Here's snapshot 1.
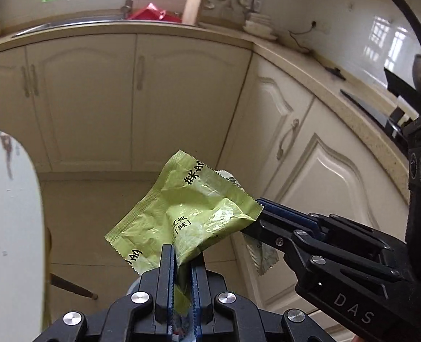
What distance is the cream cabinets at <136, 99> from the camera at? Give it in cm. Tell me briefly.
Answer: 80.2 centimeters from the camera.
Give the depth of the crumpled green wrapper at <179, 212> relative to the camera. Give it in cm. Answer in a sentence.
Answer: It's 12.7 centimeters away.
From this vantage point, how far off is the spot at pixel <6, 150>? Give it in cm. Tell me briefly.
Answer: Estimated at 20.8 centimeters.
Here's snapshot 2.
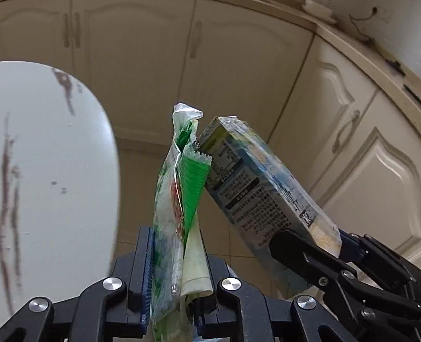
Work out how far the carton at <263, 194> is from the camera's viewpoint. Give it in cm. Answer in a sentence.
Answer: The carton at <263, 194> sits about 15.9 centimeters away.
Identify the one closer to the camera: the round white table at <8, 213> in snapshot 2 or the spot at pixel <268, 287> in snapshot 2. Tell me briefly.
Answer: Should be the round white table at <8, 213> in snapshot 2.
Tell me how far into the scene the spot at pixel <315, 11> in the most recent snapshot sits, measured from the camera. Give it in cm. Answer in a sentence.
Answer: It's roughly 94.0 centimeters from the lens.
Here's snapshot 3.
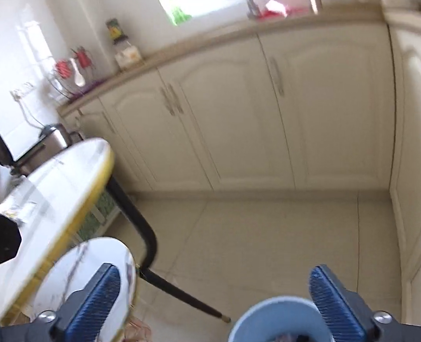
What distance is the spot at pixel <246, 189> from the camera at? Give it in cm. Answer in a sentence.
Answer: Its depth is about 107.9 centimeters.
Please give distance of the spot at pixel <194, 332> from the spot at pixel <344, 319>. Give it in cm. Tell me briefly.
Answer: Approximately 79.7 centimeters.
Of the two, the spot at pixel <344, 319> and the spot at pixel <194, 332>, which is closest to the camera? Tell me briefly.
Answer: The spot at pixel <344, 319>, by the look of it.
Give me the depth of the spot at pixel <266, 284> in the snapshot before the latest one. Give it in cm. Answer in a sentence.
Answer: It's 85.0 centimeters away.
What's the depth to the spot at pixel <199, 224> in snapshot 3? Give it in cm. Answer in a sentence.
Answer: The spot at pixel <199, 224> in snapshot 3 sits about 111.4 centimeters away.
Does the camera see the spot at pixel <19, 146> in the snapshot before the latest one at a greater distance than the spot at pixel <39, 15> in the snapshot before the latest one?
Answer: no
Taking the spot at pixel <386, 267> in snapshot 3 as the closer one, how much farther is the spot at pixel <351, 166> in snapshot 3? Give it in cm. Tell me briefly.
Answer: 18.4 centimeters behind.
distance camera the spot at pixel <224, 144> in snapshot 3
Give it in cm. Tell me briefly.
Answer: Roughly 97.7 centimeters from the viewpoint.
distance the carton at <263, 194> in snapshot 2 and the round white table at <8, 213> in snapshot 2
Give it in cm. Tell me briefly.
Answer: Somewhere around 18.1 centimeters.
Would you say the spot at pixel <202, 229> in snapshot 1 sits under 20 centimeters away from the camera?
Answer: yes
